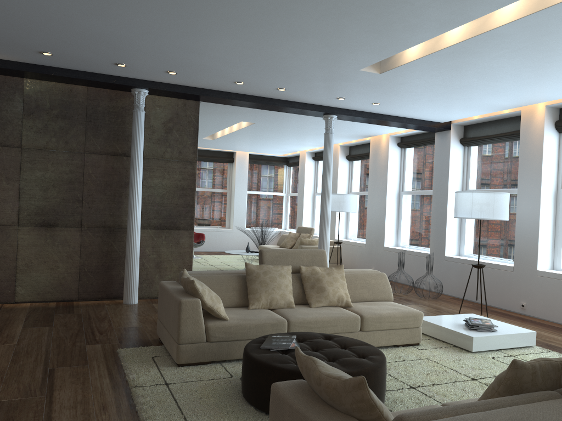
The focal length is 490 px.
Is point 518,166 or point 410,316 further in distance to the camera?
point 518,166

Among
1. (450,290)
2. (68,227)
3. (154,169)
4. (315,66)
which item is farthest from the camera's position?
(450,290)

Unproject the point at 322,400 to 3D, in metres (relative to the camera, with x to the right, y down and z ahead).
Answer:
(0.18, 0.80, 2.05)

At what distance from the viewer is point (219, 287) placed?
477cm

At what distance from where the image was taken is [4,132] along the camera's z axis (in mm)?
6164

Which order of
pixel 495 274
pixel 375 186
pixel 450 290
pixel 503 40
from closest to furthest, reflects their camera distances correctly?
pixel 503 40, pixel 495 274, pixel 450 290, pixel 375 186

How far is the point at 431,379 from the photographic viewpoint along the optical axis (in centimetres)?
405

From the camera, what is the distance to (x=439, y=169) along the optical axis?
28.8ft

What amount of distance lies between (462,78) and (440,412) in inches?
188

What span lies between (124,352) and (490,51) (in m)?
4.46

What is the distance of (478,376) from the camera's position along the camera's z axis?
4.17 meters

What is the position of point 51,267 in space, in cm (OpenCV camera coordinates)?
(-302, 75, 642)

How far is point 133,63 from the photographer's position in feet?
18.6

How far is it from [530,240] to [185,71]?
531 cm

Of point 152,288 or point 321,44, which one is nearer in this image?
point 321,44

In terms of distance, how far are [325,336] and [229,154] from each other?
36.8ft

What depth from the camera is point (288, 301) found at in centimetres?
485

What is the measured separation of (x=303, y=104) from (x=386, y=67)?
2.02 metres

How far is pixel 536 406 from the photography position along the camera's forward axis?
1805 mm

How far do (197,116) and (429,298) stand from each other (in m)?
4.75

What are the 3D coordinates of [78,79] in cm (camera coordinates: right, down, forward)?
(-257, -166, 616)

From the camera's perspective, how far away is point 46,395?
3410 mm

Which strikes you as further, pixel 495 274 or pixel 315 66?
pixel 495 274
